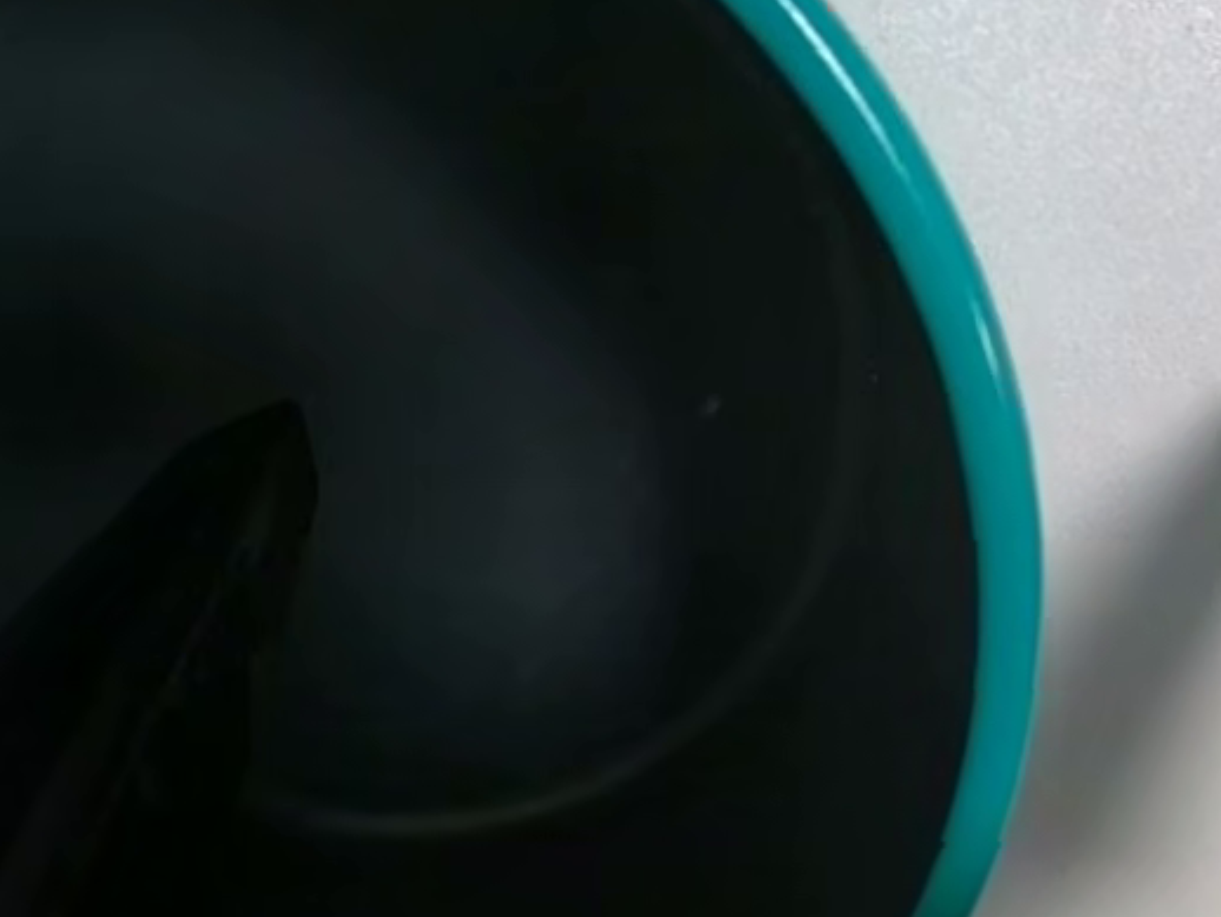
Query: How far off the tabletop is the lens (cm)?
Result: It's 14.6 cm up.
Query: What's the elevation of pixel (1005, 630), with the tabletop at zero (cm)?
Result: Its height is 6.4 cm.
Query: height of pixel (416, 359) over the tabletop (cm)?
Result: It's 0.0 cm up.
